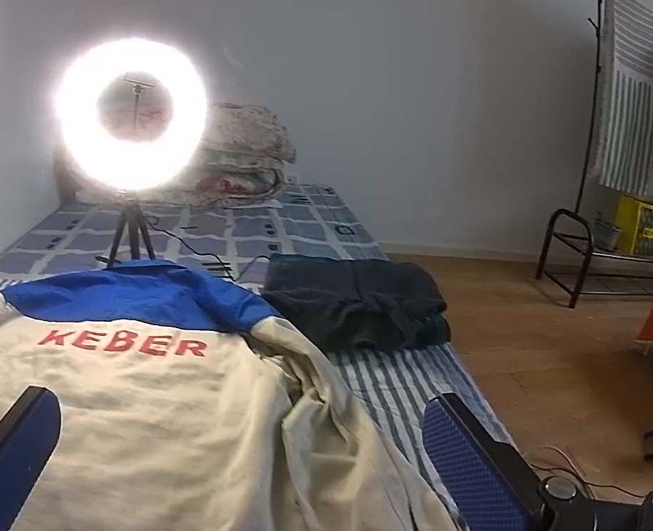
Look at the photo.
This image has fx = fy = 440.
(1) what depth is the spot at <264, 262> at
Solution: The estimated depth of the spot at <264, 262> from the camera is 103.9 centimeters.
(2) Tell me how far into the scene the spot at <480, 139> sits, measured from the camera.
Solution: The range from the camera to the spot at <480, 139> is 197.2 centimeters.
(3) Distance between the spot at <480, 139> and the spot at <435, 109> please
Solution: Going straight from the spot at <480, 139> to the spot at <435, 109> covers 28.5 centimeters.
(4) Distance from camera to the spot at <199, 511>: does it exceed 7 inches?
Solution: Yes.
